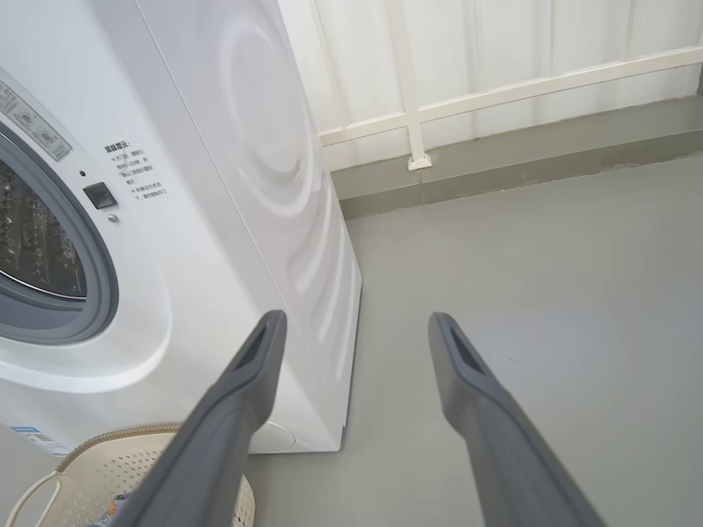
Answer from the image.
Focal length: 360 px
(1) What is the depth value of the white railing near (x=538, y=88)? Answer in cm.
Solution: 93.0
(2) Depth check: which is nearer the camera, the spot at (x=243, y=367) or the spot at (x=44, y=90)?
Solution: spot at (x=243, y=367)
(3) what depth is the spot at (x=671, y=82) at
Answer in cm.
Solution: 95.6
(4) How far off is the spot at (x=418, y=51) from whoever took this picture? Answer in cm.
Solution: 94.6
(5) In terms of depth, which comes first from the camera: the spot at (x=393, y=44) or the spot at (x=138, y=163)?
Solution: spot at (x=138, y=163)
